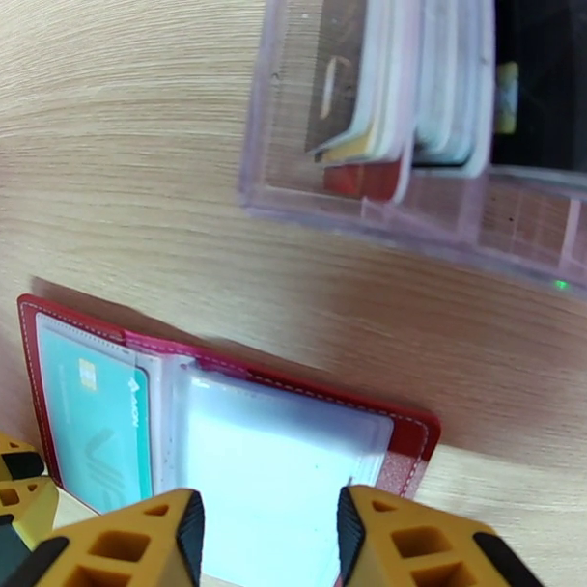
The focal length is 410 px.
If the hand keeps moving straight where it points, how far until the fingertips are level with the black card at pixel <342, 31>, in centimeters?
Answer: 5 centimeters.
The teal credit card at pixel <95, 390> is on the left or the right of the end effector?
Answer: Left.
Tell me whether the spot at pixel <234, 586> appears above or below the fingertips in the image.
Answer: Below.
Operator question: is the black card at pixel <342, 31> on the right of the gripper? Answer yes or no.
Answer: Yes.
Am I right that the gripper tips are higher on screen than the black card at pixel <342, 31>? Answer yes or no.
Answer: No.
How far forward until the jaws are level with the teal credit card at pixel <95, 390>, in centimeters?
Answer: 5 centimeters.
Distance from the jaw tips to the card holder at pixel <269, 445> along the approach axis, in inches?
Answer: 1 inch.
